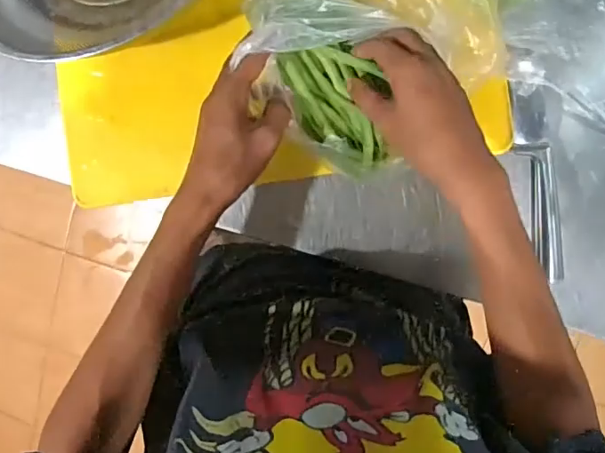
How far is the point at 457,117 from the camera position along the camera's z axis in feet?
1.240

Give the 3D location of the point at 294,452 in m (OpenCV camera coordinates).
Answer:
(-0.004, 0.127, 0.288)

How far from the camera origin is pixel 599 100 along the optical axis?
1.574 ft

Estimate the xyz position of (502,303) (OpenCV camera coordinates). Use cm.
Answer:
(14.0, 5.3, 36.2)

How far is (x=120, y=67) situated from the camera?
19.96 inches

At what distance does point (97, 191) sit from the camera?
20.38 inches

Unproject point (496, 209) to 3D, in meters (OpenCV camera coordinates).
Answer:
(0.136, -0.013, 0.366)

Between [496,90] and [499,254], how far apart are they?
21.5cm

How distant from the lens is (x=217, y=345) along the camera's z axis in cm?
41.0

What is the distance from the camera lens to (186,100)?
0.523 meters

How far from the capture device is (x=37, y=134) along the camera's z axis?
0.529 meters

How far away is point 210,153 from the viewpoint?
405 mm

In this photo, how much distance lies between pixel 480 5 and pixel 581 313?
349 millimetres

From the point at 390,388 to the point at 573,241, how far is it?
0.982 feet

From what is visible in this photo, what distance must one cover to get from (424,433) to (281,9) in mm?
337

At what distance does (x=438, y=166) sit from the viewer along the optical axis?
373 millimetres
